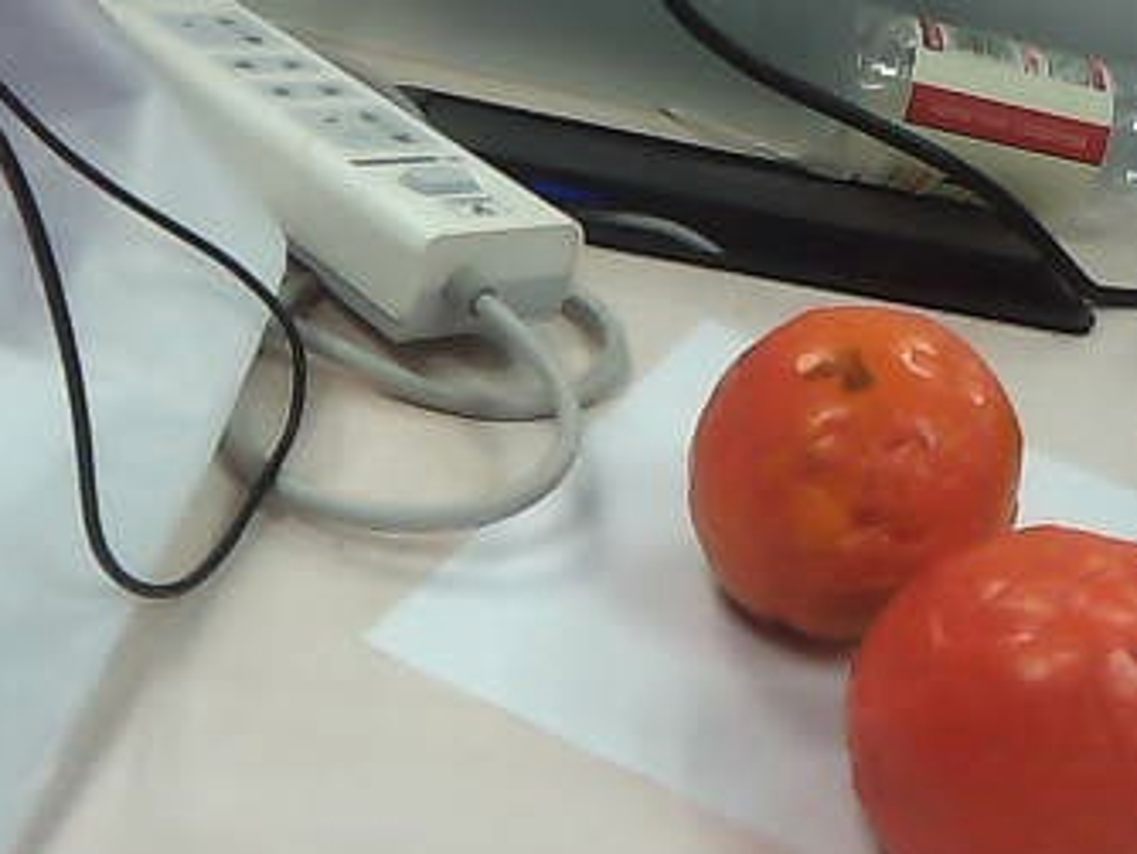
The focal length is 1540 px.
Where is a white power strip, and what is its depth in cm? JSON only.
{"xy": [396, 216], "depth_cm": 41.3}
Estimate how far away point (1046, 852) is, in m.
0.271
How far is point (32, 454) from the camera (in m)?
0.317
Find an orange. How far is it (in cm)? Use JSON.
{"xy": [856, 437], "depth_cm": 33.1}
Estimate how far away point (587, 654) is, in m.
0.348
